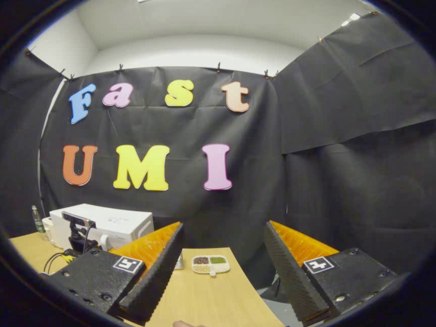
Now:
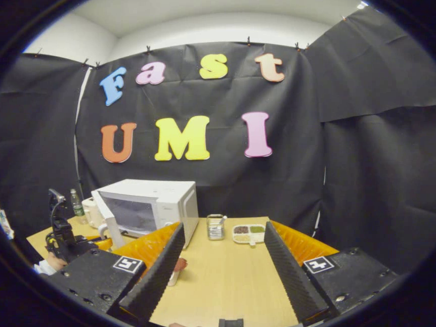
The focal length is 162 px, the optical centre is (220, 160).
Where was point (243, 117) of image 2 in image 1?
[204, 148]
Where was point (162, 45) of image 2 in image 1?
[135, 64]
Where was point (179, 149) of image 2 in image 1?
[138, 178]
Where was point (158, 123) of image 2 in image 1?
[118, 149]
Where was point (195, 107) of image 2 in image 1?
[157, 136]
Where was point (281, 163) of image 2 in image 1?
[241, 195]
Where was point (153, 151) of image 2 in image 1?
[112, 178]
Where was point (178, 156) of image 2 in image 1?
[137, 185]
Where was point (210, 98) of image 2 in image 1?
[172, 127]
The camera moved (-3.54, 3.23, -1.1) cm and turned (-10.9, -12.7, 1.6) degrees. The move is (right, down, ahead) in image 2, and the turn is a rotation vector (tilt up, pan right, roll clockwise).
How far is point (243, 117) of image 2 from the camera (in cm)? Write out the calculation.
In image 1: (204, 148)
Lens distortion: too large to triangulate
Estimated depth ≈ 95.2 cm
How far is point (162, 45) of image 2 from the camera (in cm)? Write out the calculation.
In image 1: (135, 64)
Lens distortion: too large to triangulate
Estimated depth ≈ 94.5 cm
